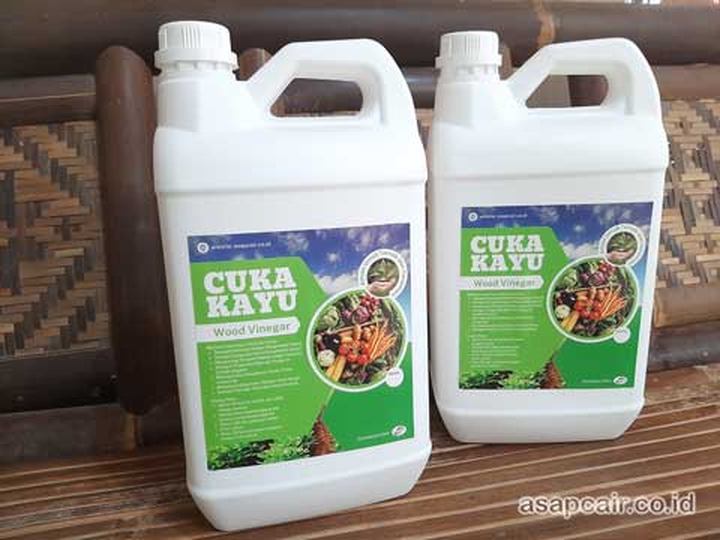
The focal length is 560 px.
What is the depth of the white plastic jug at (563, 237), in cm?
48.8
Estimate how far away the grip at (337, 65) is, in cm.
39.7
